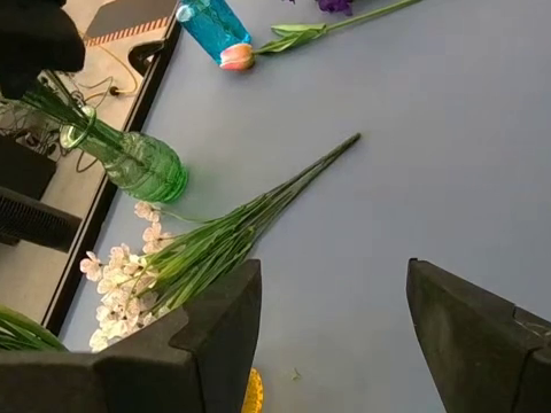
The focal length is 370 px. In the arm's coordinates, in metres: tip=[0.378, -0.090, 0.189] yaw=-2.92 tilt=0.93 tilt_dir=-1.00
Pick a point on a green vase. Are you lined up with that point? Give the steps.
Green vase: pixel (144, 168)
Where the gripper would land, going straight down: (430, 355)
Error right in the image ≈ -0.264 m
Error up in the image ≈ 0.202 m
Image right, in the arm's axes = (cos(yaw), sin(yaw)) = (cos(-2.92), sin(-2.92)) = (-0.976, -0.220)
Image up, in the arm's axes = (-sin(yaw), cos(yaw)) = (0.220, -0.976)
Move = error right × image right + error up × image up = -0.264 × (-0.976, -0.220) + 0.202 × (0.220, -0.976) = (0.302, -0.139) m
Goal = tip + move = (0.378, -0.090) + (0.302, -0.139) = (0.680, -0.229) m
Distance to move = √(0.302² + (-0.139)²) = 0.332 m
Lined up (within 0.02 m)? 0.332 ≥ 0.02, so no
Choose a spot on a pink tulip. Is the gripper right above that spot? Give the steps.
Pink tulip: pixel (235, 56)
Where the gripper would land, going straight down: (430, 355)
Error right in the image ≈ -0.178 m
Error up in the image ≈ 0.367 m
Image right, in the arm's axes = (cos(yaw), sin(yaw)) = (cos(-2.92), sin(-2.92)) = (-0.976, -0.220)
Image up, in the arm's axes = (-sin(yaw), cos(yaw)) = (0.220, -0.976)
Move = error right × image right + error up × image up = -0.178 × (-0.976, -0.220) + 0.367 × (0.220, -0.976) = (0.254, -0.319) m
Goal = tip + move = (0.378, -0.090) + (0.254, -0.319) = (0.632, -0.409) m
Distance to move = √(0.254² + (-0.319)²) = 0.408 m
Lined up (within 0.02 m)? 0.408 ≥ 0.02, so no
